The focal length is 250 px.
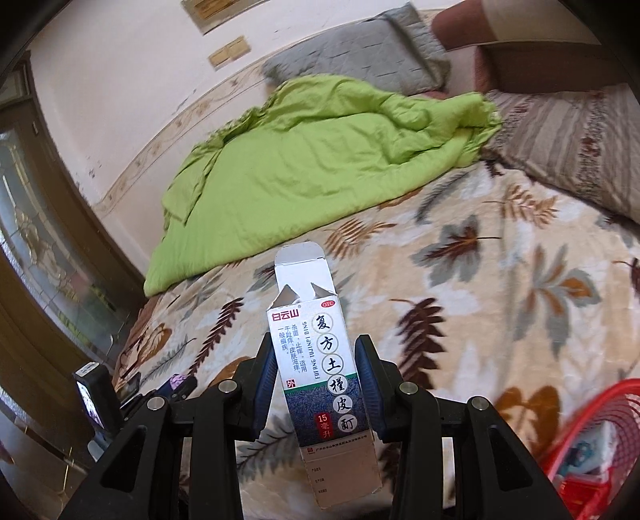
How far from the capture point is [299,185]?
25.06 inches

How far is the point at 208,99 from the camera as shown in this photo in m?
0.744

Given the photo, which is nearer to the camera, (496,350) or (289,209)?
(496,350)

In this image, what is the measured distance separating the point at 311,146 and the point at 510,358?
682 millimetres

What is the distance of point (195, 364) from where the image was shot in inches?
16.04

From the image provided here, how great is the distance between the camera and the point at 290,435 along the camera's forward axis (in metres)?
0.233

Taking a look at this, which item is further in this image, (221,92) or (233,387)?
(221,92)

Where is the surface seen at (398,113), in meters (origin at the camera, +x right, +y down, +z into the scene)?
(0.227, -0.447, 0.538)

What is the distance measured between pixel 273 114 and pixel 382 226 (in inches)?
24.89

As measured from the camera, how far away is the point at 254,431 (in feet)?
0.221

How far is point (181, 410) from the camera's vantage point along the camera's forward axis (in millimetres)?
67

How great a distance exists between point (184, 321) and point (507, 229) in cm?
71.7

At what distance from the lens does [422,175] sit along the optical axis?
512mm

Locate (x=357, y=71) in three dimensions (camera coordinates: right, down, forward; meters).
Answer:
(0.142, -0.693, 0.604)

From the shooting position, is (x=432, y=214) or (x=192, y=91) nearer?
(x=432, y=214)

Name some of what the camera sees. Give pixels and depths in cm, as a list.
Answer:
- carton (320, 372): 10.4 cm

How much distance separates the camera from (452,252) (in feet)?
1.086

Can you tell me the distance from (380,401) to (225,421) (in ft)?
0.172
